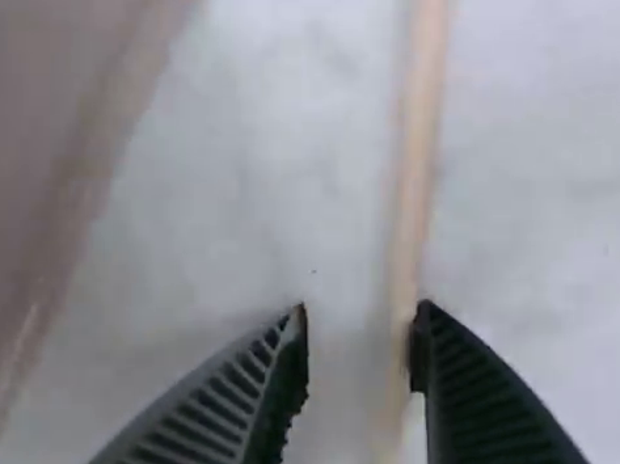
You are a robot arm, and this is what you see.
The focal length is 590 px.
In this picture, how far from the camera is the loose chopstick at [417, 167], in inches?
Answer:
~5.3 in
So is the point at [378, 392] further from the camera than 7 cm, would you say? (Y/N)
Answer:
Y
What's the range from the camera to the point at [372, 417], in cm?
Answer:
~16.2 cm
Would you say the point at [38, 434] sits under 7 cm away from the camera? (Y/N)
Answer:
N
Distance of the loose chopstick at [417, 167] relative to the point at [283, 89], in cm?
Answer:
~3.5 cm
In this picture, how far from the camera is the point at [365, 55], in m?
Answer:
~0.127 m
